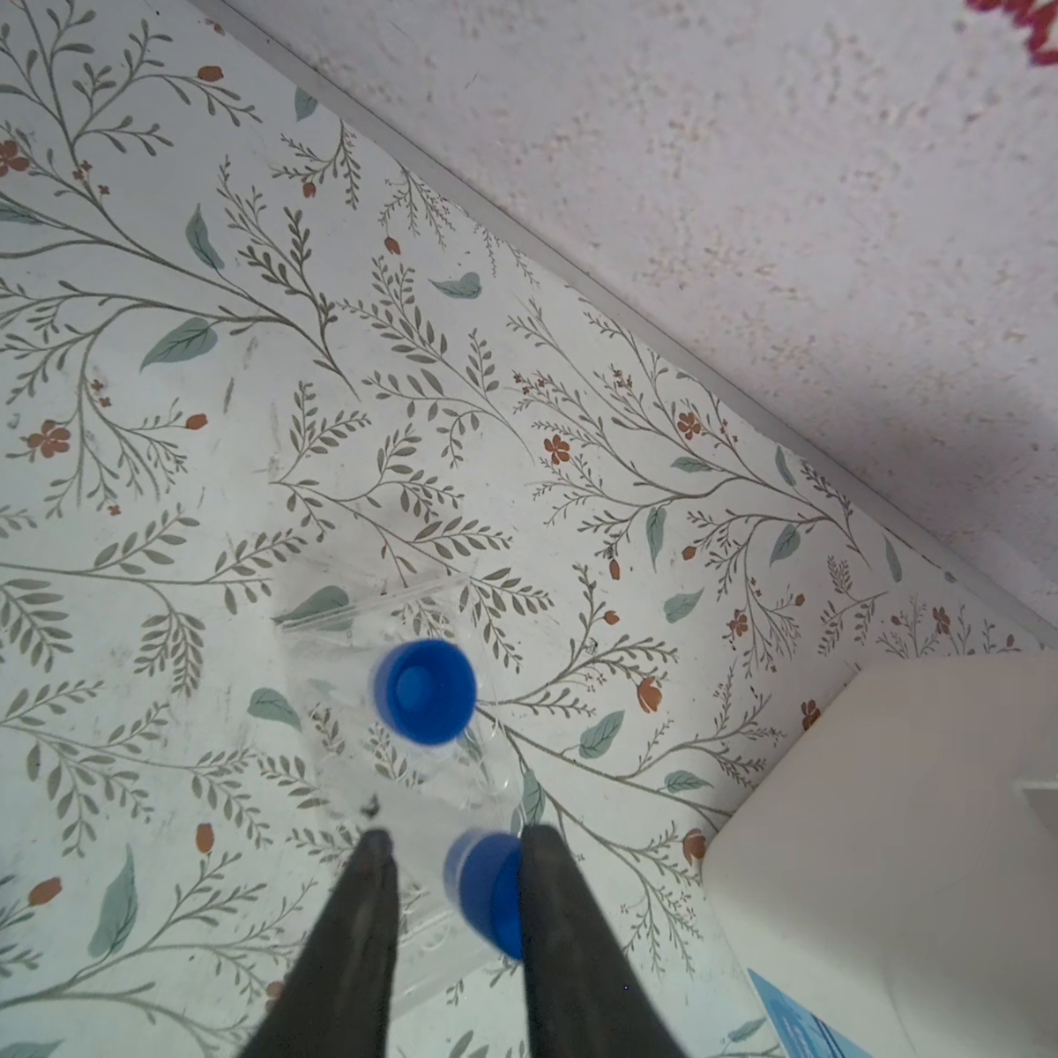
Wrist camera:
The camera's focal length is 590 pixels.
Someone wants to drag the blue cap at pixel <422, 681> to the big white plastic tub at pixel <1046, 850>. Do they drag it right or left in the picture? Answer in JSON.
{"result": "right"}
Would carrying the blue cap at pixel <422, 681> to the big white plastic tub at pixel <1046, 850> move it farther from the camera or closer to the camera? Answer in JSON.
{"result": "farther"}
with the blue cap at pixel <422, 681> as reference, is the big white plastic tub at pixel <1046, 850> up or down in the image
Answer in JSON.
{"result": "down"}
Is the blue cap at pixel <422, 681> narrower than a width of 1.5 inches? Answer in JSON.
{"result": true}
